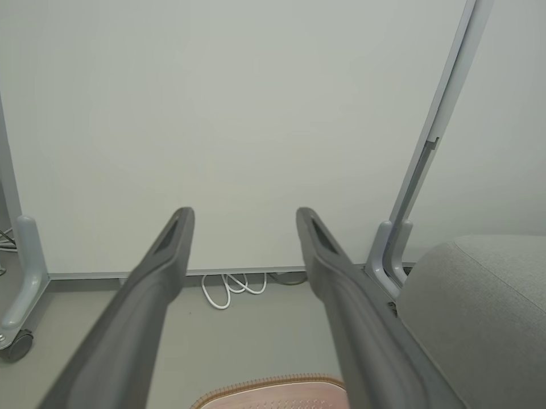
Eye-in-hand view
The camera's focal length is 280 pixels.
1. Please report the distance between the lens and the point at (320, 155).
about 70.7 cm
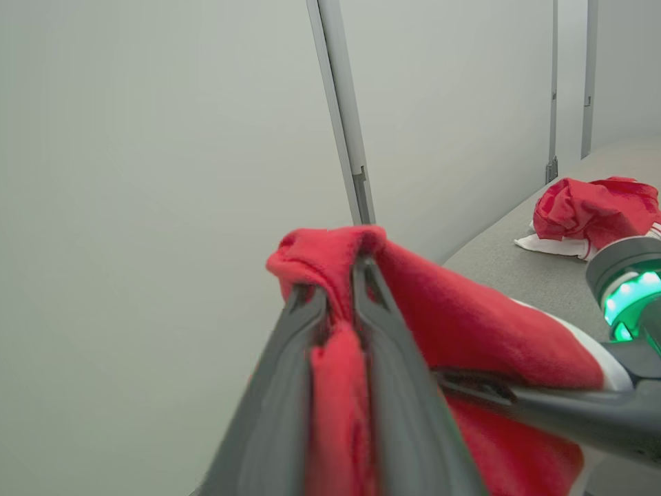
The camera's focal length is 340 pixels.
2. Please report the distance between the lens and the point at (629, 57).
about 101.2 cm
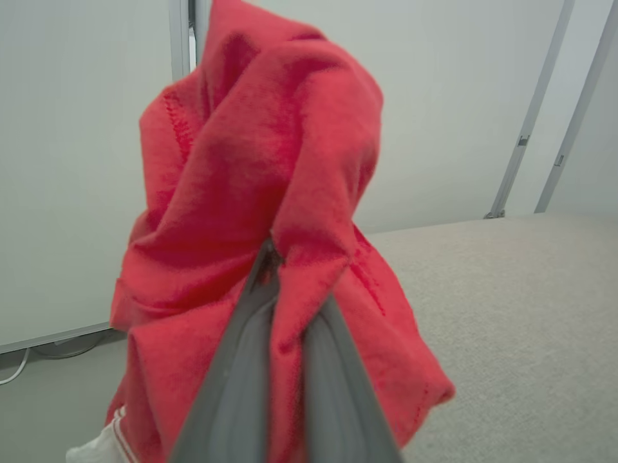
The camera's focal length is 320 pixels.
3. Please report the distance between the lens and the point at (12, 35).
about 40.5 cm
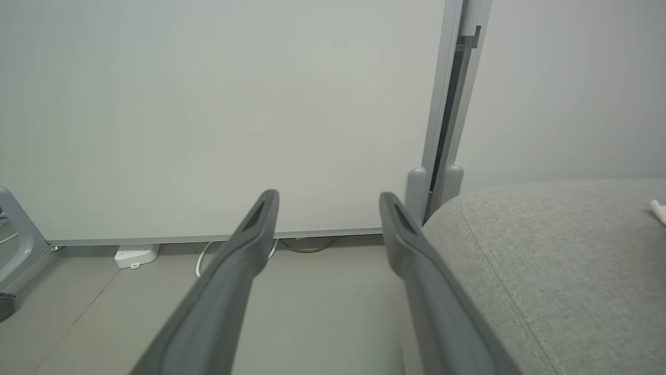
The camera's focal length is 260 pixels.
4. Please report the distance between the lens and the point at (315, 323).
about 50.5 cm
